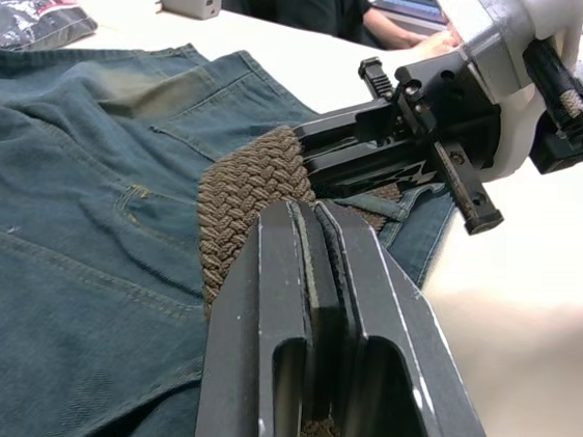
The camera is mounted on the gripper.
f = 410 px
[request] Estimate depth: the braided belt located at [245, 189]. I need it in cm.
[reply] 12.8 centimetres
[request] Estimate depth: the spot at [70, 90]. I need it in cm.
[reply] 36.8 centimetres
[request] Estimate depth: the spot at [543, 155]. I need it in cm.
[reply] 18.2 centimetres
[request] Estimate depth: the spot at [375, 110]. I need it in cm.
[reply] 17.7 centimetres
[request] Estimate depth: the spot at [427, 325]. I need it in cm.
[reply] 6.2 centimetres
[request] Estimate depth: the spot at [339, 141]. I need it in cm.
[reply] 17.8 centimetres
